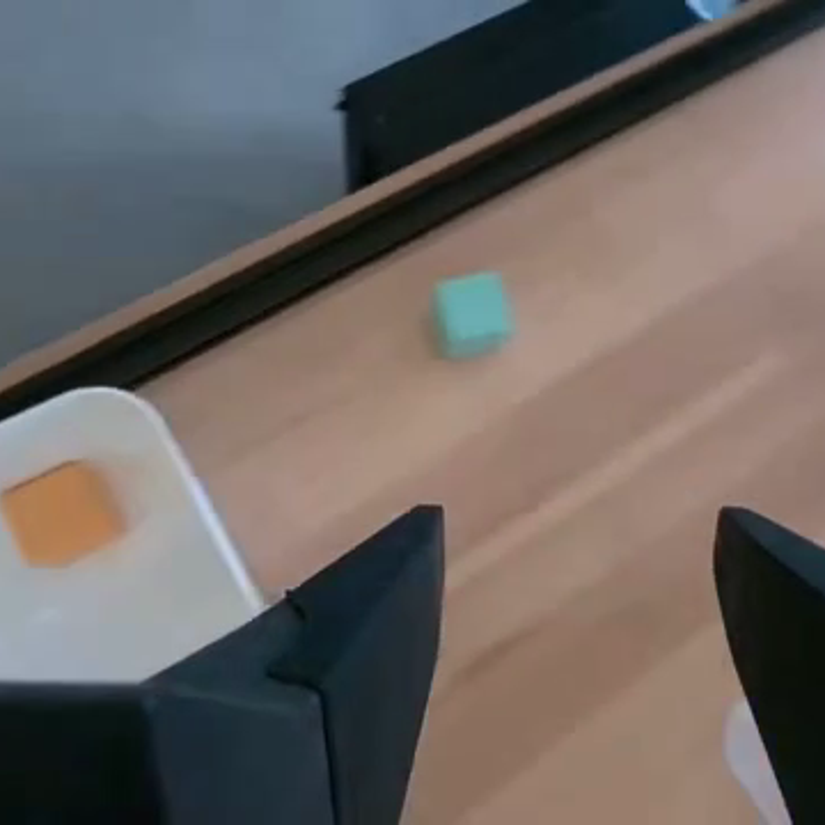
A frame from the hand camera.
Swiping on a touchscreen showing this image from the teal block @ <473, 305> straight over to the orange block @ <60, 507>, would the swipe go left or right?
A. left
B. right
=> A
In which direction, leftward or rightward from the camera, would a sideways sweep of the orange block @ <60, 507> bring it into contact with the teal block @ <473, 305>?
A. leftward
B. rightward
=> B
